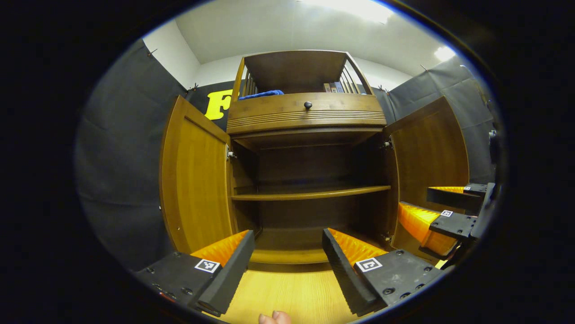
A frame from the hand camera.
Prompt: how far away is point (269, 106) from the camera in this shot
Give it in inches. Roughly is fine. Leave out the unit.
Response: 18

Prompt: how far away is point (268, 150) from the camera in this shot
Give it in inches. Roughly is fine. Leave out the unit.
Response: 32

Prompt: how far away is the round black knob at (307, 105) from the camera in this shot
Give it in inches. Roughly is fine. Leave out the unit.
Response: 17

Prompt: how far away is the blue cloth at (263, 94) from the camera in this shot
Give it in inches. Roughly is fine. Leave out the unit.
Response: 20

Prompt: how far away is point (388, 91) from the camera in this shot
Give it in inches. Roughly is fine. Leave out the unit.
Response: 40

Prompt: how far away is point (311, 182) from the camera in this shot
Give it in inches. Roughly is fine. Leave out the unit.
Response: 31

